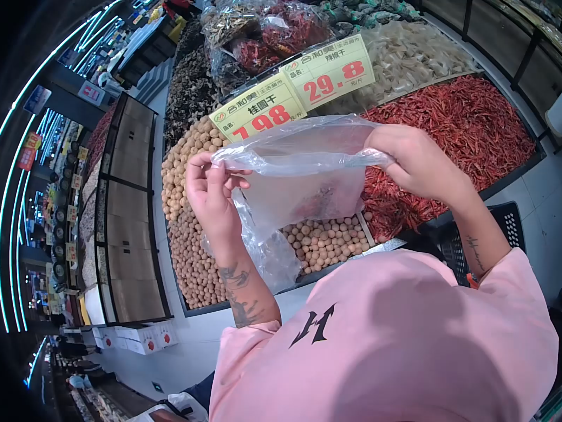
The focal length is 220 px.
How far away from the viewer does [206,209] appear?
25.1 centimetres

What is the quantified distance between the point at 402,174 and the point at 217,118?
1.462ft

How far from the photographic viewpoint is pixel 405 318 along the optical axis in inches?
7.73

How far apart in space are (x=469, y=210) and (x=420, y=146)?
109 millimetres

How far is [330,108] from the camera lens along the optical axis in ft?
2.010

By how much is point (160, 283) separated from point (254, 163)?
8.674 ft

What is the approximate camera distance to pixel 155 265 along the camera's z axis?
2318mm

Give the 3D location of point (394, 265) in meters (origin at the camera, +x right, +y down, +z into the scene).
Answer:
(0.209, 0.102, 0.351)

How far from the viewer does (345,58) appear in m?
0.393

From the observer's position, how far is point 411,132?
19.6 centimetres

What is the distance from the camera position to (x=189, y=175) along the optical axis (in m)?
0.256

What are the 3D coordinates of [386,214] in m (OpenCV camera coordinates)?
(0.281, 0.012, 0.528)

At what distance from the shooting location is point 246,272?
325mm

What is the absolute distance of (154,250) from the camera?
2.420 meters

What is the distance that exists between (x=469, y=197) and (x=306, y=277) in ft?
1.623

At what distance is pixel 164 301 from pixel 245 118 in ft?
8.187

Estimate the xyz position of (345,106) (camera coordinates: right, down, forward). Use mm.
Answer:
(195, -330, 597)

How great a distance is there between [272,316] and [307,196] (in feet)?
0.803
